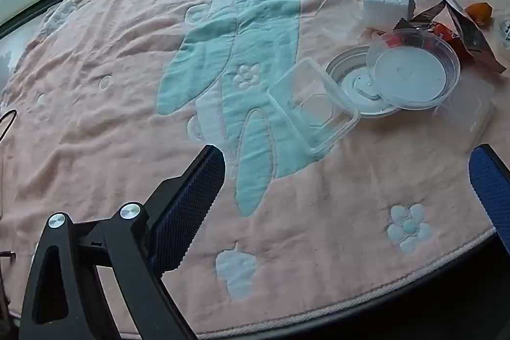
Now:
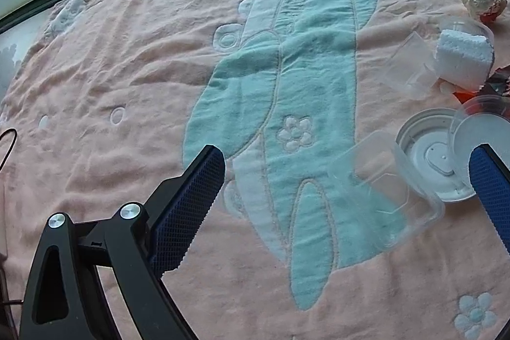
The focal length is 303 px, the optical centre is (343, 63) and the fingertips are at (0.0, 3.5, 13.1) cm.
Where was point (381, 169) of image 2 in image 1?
[312, 93]
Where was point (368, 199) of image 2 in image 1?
[302, 118]
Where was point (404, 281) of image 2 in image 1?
[334, 188]
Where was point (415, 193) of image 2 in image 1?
[340, 109]
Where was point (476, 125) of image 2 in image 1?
[398, 56]
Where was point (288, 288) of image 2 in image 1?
[233, 197]
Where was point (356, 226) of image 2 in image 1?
[292, 142]
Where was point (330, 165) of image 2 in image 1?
[273, 96]
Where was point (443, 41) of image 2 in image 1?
out of view
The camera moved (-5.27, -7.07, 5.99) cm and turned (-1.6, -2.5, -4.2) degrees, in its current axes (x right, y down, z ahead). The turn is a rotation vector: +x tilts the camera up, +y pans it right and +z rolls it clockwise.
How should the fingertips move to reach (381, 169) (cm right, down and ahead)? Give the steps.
Same point in image 1: (312, 93)
Lens distortion: small
Corrected for the turn = (312, 93) rotated by (1.6, 2.5, 4.2) degrees = (324, 83)
Parallax in y = 83 - 169 = -86 px
Pixels from centre = 83 - 63 = 20 px
Depth = (focal length * move down - pixels from centre * move ahead) / parallax = (303 * (-7.07) - 20 * 5.99) / (-86) = (-2142.21 - 119.8) / (-86) = -2262.01 / (-86) = 26.3 cm
Right of the camera ≈ 3.4 cm
Down from the camera ≈ 9.7 cm
From the fingertips = (right, down, depth) - fingertips = (3.4, 9.7, 26.3) - (0.0, 3.5, 13.1) = (3.4, 6.2, 13.2) cm
Would closing now pinch that exact spot? no
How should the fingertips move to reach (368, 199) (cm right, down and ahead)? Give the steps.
Same point in image 1: (302, 118)
Lens distortion: too large to triangulate
Depth by eye ≈ 24.0 cm
Right of the camera ≈ 2.1 cm
Down from the camera ≈ 11.7 cm
From the fingertips = (right, down, depth) - fingertips = (2.1, 11.7, 24.0) - (0.0, 3.5, 13.1) = (2.1, 8.2, 10.9) cm
Would closing now pinch that exact spot? no
